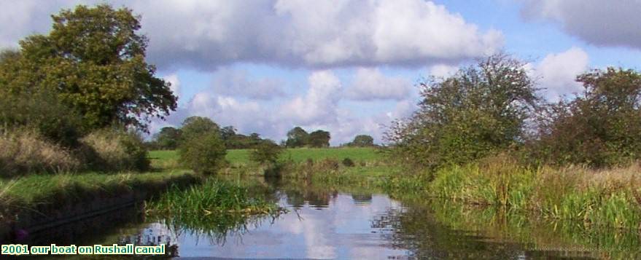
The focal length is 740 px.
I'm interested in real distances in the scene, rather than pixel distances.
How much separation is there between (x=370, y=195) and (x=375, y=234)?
69.2 ft

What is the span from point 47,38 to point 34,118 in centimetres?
1639

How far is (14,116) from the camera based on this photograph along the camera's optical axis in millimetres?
26734

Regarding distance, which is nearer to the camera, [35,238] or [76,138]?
[35,238]

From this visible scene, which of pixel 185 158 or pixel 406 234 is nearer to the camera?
pixel 406 234

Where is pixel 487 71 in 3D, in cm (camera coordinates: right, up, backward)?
(1067, 373, -4734)

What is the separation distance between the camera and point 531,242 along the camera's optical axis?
1855 cm

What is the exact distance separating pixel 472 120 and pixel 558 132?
26.2 feet

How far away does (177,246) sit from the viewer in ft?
55.0

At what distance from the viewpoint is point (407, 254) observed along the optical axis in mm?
16000

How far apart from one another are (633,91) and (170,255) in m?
28.3

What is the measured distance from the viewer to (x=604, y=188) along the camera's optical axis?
2323 cm

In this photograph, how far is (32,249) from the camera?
14.6m

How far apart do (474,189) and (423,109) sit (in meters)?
13.9

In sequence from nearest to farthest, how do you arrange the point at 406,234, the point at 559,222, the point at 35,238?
1. the point at 35,238
2. the point at 406,234
3. the point at 559,222

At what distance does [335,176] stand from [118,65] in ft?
79.0

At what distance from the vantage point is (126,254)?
14984 millimetres

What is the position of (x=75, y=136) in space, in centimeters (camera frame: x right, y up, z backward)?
(-985, -26, -2980)

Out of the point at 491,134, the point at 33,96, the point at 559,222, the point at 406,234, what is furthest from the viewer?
the point at 491,134

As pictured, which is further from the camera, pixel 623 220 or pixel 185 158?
pixel 185 158

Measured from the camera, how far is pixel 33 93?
34.7 m

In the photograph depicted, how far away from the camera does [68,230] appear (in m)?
18.0

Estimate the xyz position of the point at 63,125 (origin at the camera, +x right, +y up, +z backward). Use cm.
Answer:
(-995, 17, -2873)
